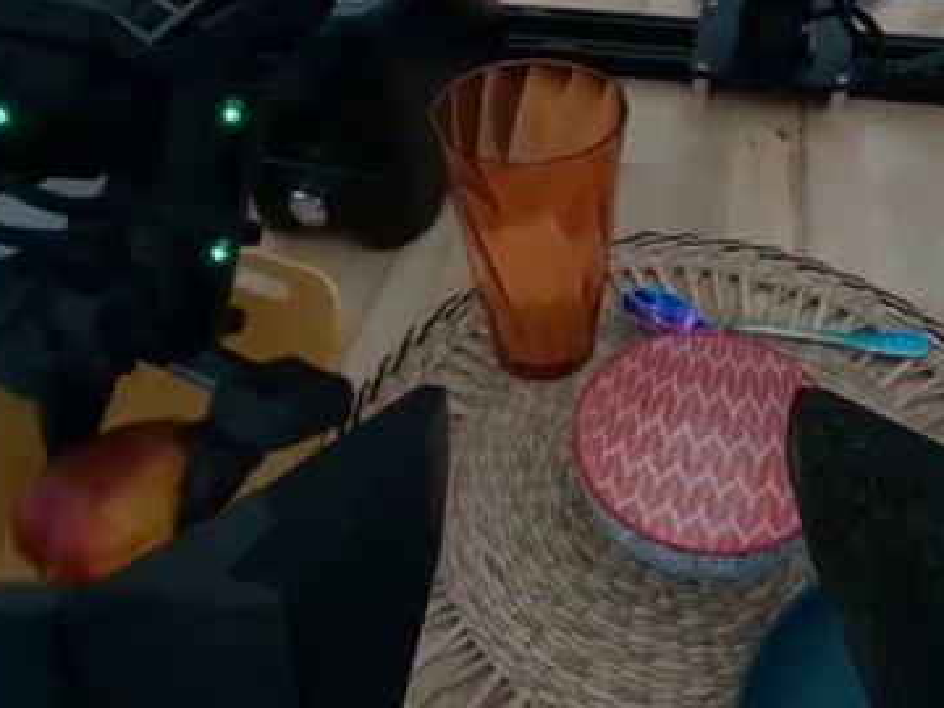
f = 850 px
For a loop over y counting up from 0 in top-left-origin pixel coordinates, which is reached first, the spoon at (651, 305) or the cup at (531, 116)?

the cup

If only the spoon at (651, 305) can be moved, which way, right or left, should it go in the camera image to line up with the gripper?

left

